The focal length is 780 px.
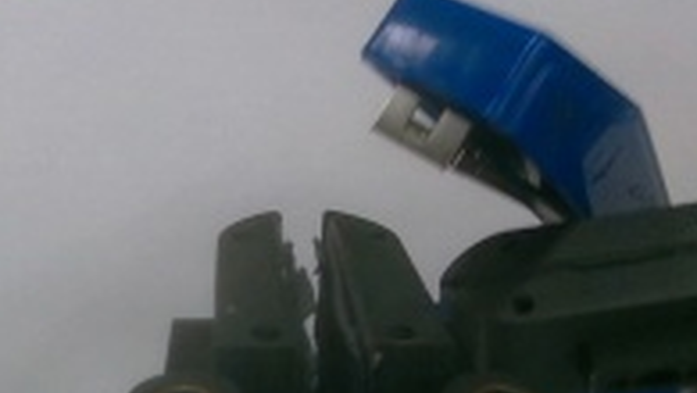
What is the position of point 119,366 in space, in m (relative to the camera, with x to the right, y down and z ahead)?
(-0.053, 0.039, 0.172)

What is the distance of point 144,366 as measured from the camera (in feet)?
0.570

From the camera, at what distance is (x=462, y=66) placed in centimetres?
11.1

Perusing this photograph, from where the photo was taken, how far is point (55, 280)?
0.614ft

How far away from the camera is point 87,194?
0.697 feet

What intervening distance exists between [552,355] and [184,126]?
6.29 inches

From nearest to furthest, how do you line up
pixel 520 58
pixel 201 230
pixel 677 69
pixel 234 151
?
1. pixel 520 58
2. pixel 201 230
3. pixel 234 151
4. pixel 677 69

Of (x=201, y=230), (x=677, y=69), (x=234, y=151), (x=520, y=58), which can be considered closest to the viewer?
(x=520, y=58)

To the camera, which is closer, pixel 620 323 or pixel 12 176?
pixel 620 323

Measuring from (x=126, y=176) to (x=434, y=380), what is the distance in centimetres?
17.6

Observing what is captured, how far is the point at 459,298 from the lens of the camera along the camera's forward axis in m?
0.119

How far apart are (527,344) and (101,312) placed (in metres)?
0.110

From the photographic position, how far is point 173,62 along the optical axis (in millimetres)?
271

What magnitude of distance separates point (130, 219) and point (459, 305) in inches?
4.66

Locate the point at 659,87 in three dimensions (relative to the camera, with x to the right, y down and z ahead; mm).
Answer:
(117, -41, 322)

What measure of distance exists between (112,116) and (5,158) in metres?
0.038

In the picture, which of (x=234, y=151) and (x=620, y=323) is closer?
(x=620, y=323)

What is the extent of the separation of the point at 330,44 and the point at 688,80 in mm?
143

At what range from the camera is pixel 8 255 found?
19.0cm

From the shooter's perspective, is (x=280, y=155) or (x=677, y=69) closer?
(x=280, y=155)

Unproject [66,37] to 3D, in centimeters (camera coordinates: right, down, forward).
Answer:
(-10.2, -5.8, 27.0)

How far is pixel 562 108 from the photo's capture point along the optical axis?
11.7cm

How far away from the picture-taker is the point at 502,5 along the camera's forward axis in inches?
13.90
